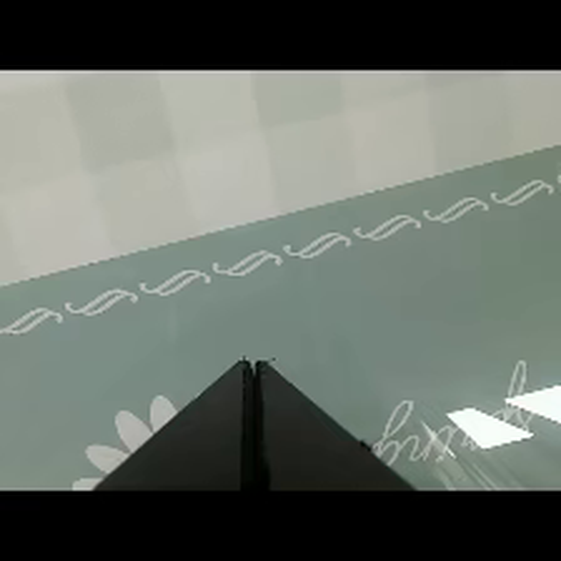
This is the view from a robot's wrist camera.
Operator: Calculate the distance from the spot at pixel (151, 116) to the spot at pixel (221, 123). [cm] No need to be exact.
Robot: 3
Operator: What's the distance from my viewpoint to the spot at pixel (384, 321) in cm? No need to be exact.
Robot: 30
Operator: Estimate the real-world distance between the spot at pixel (384, 321) and the spot at pixel (339, 128). [cm] No need to be exact.
Robot: 10
Operator: how far away is the spot at pixel (299, 321) from the spot at pixel (214, 201)
[cm] No need to be exact.
Robot: 7
Operator: I'd like the distance from the camera to the spot at pixel (224, 118). [cm] No need to be exact.
Robot: 27
